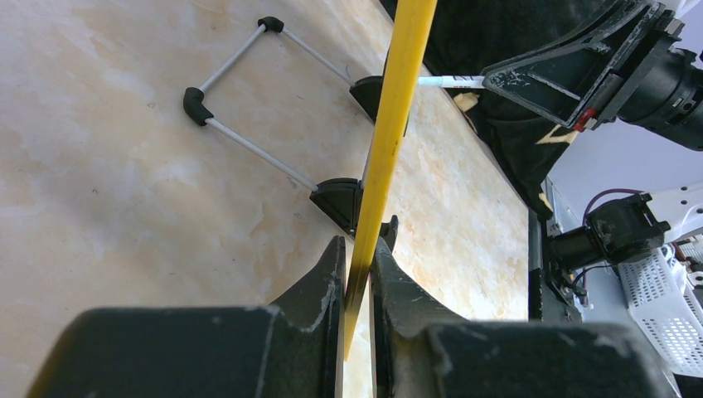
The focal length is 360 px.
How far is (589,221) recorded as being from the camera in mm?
550

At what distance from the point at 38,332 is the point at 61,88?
0.116 meters

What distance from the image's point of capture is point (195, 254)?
0.184 meters

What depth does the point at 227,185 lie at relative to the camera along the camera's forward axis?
216mm

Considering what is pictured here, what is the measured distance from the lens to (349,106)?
35.7 cm

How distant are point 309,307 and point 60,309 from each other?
122 millimetres

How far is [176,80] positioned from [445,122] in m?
0.398

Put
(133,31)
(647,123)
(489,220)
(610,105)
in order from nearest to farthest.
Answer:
(133,31) < (610,105) < (647,123) < (489,220)

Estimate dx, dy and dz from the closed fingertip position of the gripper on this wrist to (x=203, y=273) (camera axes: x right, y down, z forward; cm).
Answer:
(-7.9, 1.9, 3.4)

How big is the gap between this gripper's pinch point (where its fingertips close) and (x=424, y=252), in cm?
20.1

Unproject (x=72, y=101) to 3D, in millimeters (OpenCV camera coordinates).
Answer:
(-141, -48, 175)

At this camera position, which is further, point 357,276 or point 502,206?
point 502,206

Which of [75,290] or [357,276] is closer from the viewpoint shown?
[357,276]

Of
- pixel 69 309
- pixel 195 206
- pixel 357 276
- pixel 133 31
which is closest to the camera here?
pixel 357 276

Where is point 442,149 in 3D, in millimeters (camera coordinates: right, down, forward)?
(113, -66, 478)

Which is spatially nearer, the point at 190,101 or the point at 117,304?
the point at 117,304

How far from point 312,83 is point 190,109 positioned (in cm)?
13.8

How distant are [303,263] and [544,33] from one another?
0.523 meters

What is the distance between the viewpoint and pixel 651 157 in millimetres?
757

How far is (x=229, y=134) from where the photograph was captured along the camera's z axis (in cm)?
23.1

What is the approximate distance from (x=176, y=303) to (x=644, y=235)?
0.578 m

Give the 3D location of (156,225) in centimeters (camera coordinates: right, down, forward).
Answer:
(-10.0, 1.3, 17.7)

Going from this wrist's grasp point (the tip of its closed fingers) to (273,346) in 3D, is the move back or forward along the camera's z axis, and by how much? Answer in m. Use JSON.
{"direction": "back", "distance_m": 0.112}

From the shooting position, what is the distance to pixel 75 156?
0.165 m

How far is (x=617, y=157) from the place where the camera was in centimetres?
78.2

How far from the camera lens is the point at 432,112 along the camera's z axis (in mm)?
516

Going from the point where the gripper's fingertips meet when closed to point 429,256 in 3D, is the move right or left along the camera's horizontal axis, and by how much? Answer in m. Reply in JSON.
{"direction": "right", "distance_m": 0.068}
